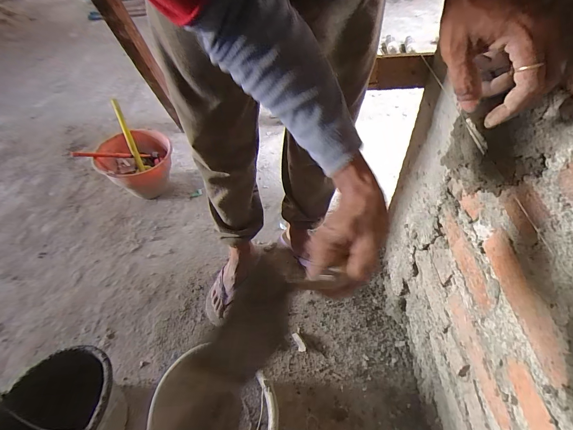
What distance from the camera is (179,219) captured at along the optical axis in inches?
42.46

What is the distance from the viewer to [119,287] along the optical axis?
91.2cm

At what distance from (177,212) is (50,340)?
0.509 metres

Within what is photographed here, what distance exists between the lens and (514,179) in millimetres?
367

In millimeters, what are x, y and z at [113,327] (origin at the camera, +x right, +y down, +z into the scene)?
(-480, 313, 828)

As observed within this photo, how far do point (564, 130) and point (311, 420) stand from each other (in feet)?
2.256

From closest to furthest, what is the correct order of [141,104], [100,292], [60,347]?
[60,347] < [100,292] < [141,104]

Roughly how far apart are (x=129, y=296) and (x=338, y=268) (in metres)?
0.804

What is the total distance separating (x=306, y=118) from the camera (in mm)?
328

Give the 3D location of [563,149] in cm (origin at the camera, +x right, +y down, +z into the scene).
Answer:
(27.6, -6.5, 29.8)

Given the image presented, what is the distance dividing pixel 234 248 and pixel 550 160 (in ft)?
2.283

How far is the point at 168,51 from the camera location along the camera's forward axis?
50.4 centimetres

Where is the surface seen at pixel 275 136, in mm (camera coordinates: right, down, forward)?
(-48, -343, 1302)

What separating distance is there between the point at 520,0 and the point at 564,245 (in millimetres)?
234

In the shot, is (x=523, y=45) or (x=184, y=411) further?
(x=184, y=411)

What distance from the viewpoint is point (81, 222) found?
1109 mm

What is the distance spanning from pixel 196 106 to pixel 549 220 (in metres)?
0.537

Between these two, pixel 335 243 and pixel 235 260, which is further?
pixel 235 260

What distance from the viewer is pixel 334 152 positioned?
1.064 ft

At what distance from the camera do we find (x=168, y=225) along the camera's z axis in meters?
1.052

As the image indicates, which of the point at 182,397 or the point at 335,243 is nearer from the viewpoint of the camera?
the point at 335,243

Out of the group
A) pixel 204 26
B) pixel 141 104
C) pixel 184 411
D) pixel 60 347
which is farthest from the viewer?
pixel 141 104

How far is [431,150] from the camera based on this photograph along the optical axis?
0.573 m
